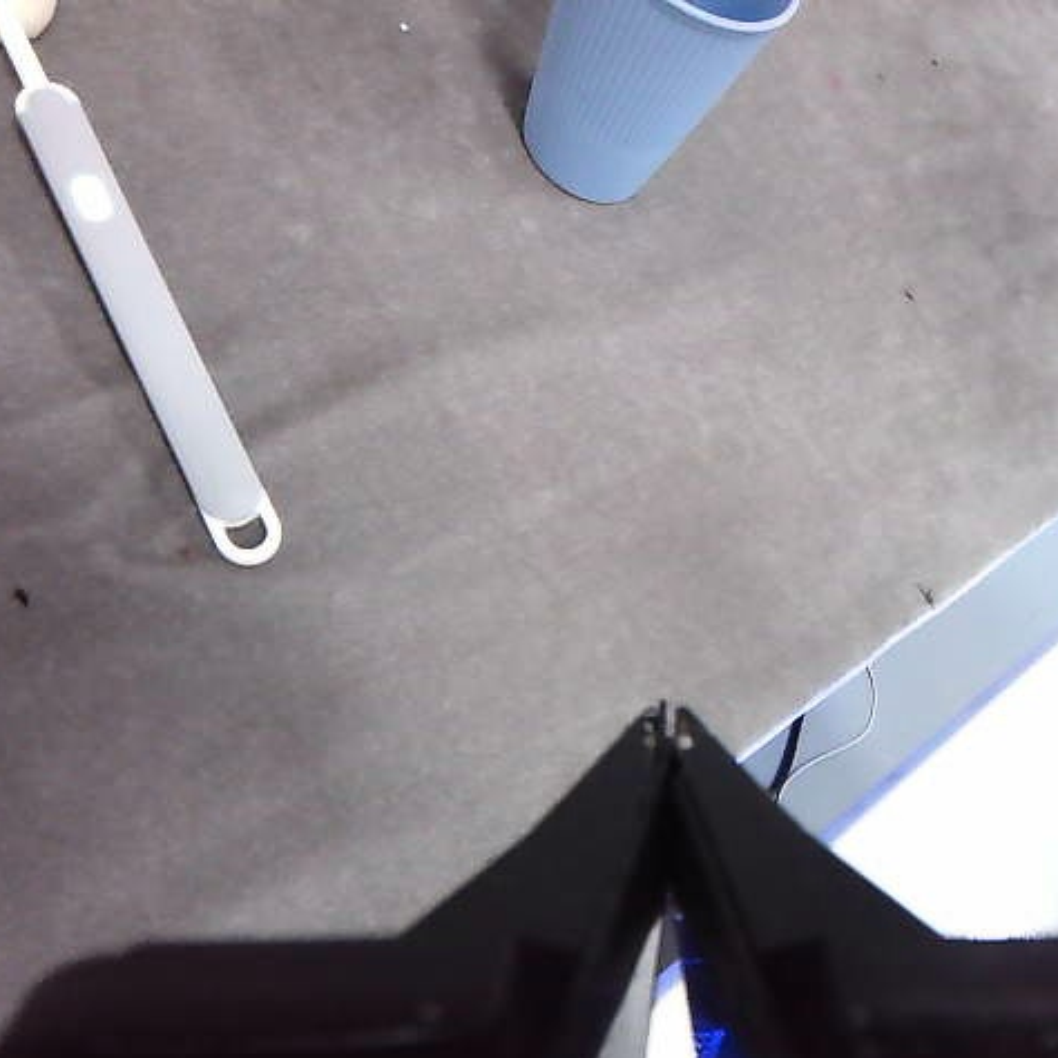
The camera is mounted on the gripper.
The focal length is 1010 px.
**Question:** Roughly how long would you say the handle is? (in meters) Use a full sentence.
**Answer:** Judging from the image, the handle is about 0.167 m long.

